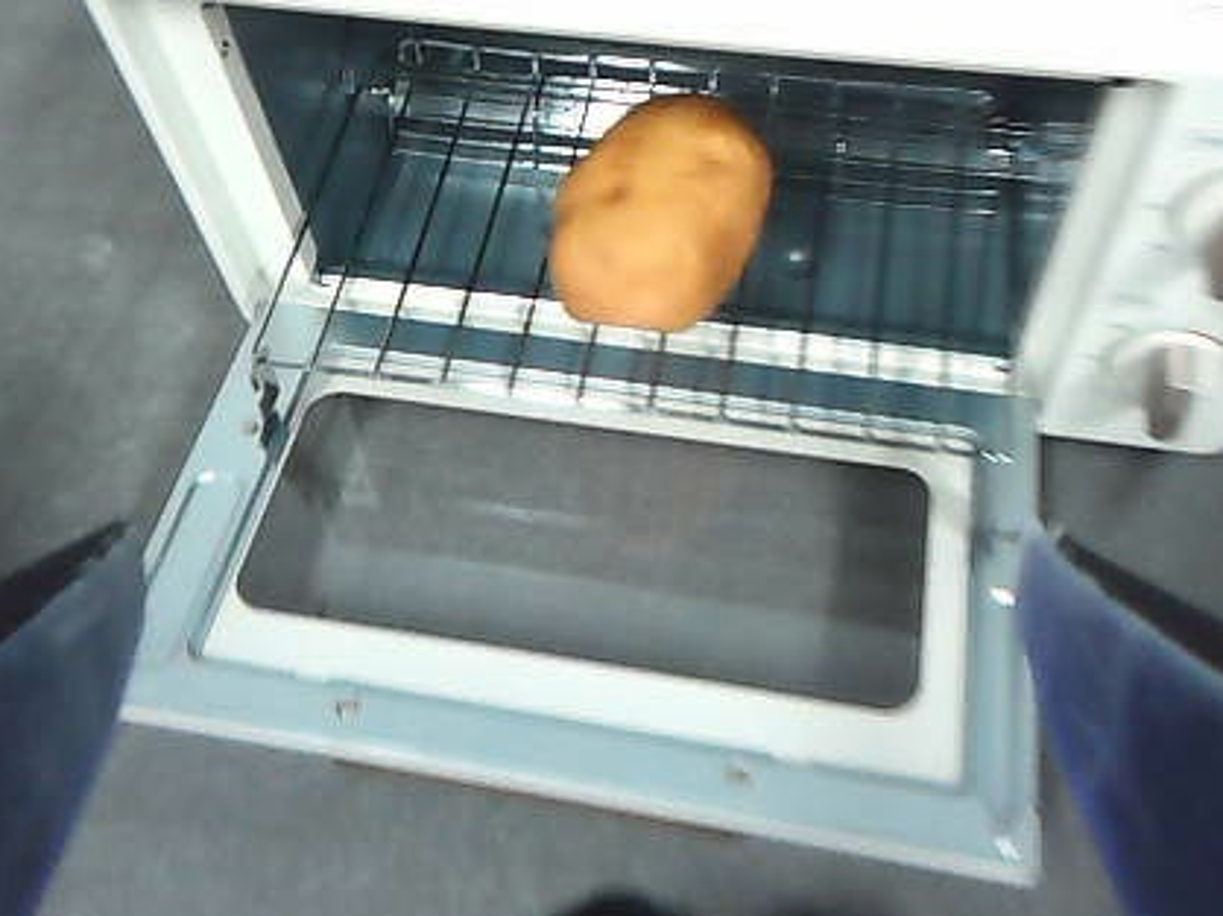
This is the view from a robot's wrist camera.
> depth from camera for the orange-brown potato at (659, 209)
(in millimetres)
The camera is 399 mm from the orange-brown potato at (659, 209).
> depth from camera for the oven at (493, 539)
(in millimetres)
The camera is 480 mm from the oven at (493, 539).
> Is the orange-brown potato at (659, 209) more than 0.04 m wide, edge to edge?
yes
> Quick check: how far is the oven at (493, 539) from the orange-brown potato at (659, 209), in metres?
I'd say 0.152 m.
